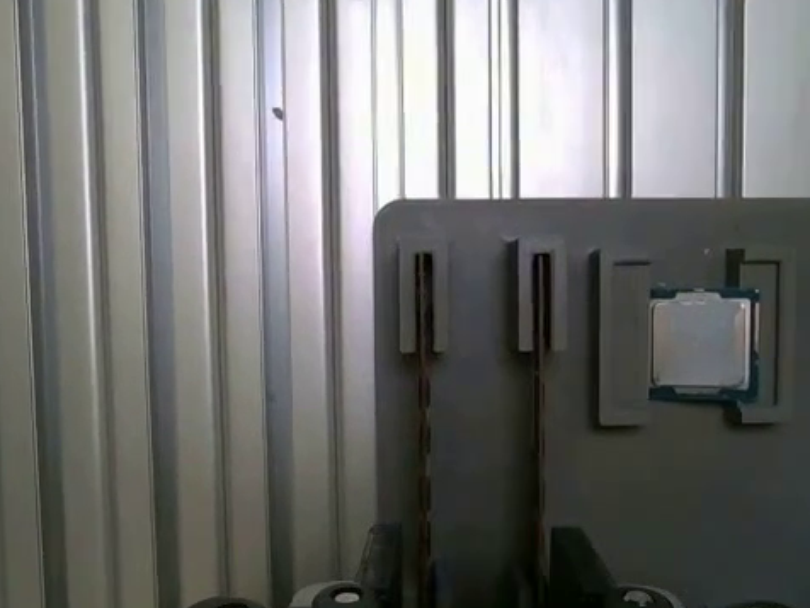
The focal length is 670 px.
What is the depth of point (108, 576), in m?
0.24
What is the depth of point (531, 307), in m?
0.21
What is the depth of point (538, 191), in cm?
23.1
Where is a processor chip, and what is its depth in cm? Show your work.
Position in the image: (703, 329)
Endpoints: (704, 290), (704, 399)
Apparent size = 399 - 290 = 109 px
True size ≈ 3.6 cm
Depth = focal length * true size / apparent size = 670 * 3.6 / 109 = 22.1 cm
